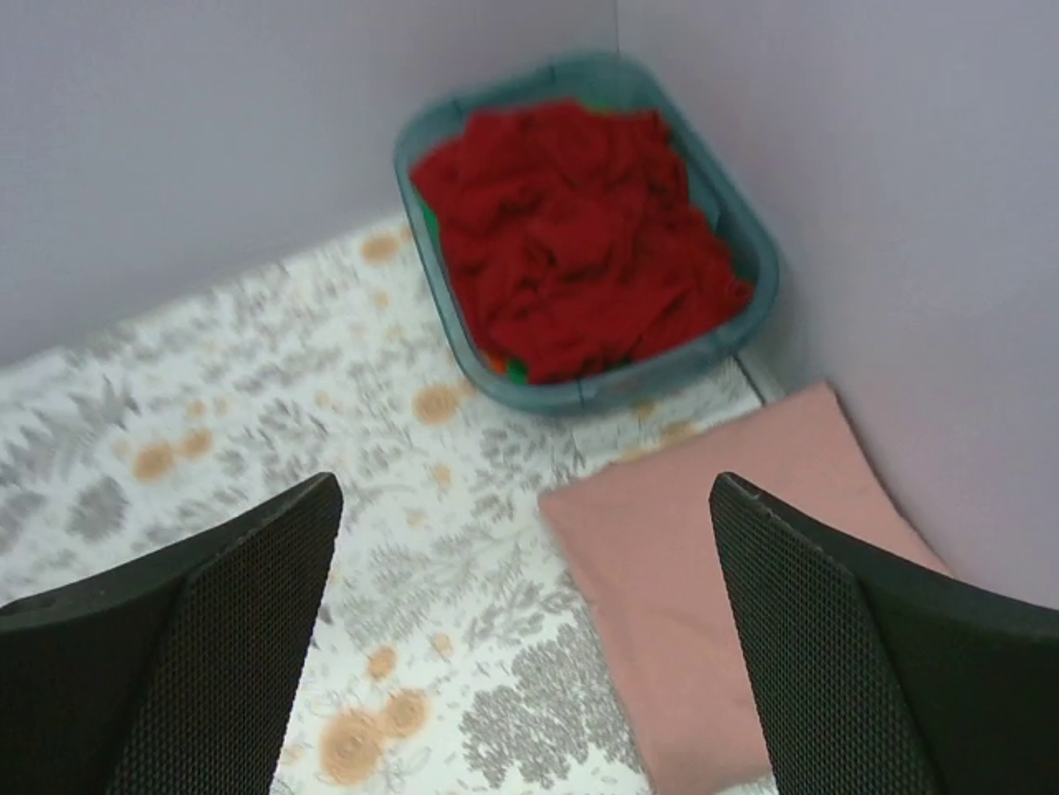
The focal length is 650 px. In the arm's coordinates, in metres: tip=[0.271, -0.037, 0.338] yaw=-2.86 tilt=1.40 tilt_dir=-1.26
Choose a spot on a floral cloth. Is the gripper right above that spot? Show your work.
Floral cloth: at (454, 678)
Where the gripper would land: (610, 673)
Offset right in the picture ~ -0.110 m
Offset up in the picture ~ 0.003 m
Picture right, in the arm's axes = (cos(yaw), sin(yaw)) = (cos(-2.86), sin(-2.86)) = (-0.961, -0.278)
Picture up, in the arm's axes = (-sin(yaw), cos(yaw)) = (0.278, -0.961)
Move = offset right * picture right + offset up * picture up = -0.110 * (-0.961, -0.278) + 0.003 * (0.278, -0.961) = (0.107, 0.028) m
Target = tip + move = (0.271, -0.037) + (0.107, 0.028) = (0.378, -0.009) m
Distance to move = sqrt(0.107**2 + 0.028**2) = 0.111 m
Lined up (within 0.02 m)? 0.111 >= 0.02, so no
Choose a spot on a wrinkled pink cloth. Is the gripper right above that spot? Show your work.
Wrinkled pink cloth: at (631, 525)
Where the gripper would land: (610, 673)
Offset right in the picture ~ 0.019 m
Offset up in the picture ~ 0.097 m
Picture right, in the arm's axes = (cos(yaw), sin(yaw)) = (cos(-2.86), sin(-2.86)) = (-0.961, -0.278)
Picture up, in the arm's axes = (-sin(yaw), cos(yaw)) = (0.278, -0.961)
Move = offset right * picture right + offset up * picture up = 0.019 * (-0.961, -0.278) + 0.097 * (0.278, -0.961) = (0.009, -0.098) m
Target = tip + move = (0.271, -0.037) + (0.009, -0.098) = (0.280, -0.135) m
Distance to move = sqrt(0.009**2 + (-0.098)**2) = 0.098 m
Lined up (within 0.02 m)? 0.098 >= 0.02, so no
